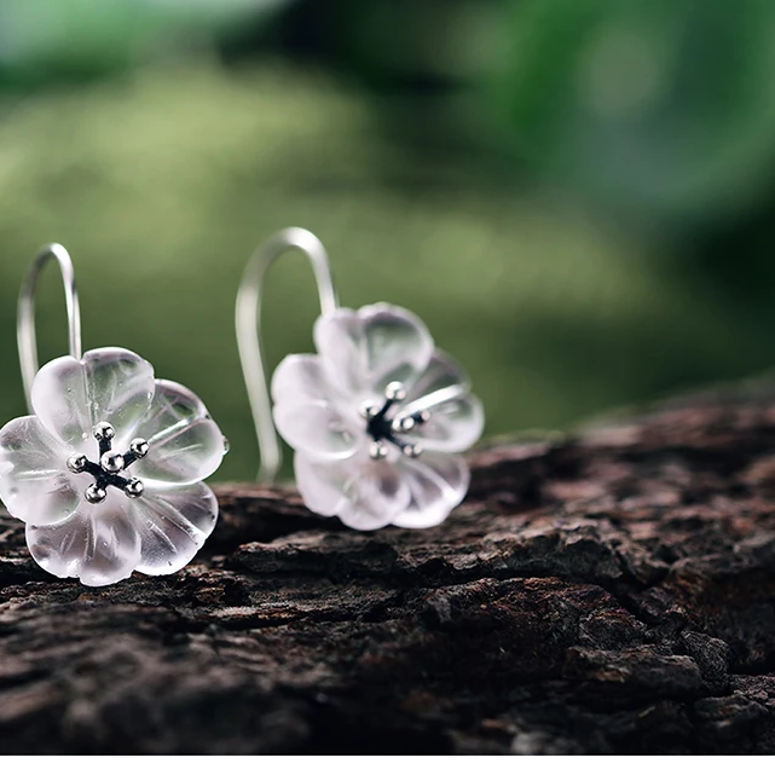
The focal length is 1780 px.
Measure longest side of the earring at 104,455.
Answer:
Around 2.3 cm long.
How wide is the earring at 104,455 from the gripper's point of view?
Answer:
I'd say 1.5 cm.
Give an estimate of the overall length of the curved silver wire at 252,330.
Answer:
About 2.2 cm.
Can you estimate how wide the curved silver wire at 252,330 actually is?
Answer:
Close to 0.8 cm.
